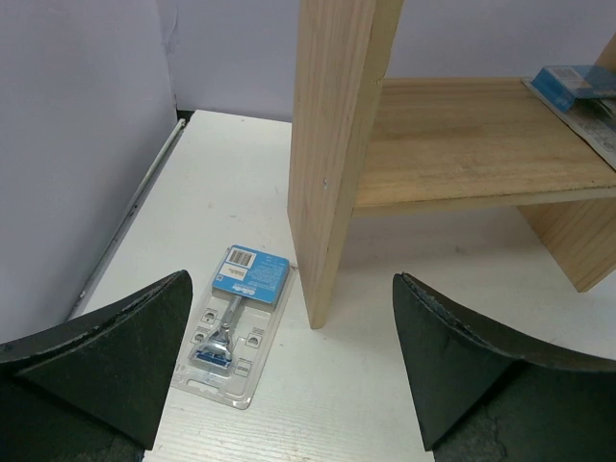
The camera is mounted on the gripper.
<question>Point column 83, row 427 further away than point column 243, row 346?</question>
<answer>No</answer>
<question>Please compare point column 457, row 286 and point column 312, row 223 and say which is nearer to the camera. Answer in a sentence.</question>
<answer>Between point column 457, row 286 and point column 312, row 223, the one more in the foreground is point column 312, row 223.</answer>
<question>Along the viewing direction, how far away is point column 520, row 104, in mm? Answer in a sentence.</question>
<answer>In camera coordinates, point column 520, row 104 has a depth of 423 millimeters.</answer>
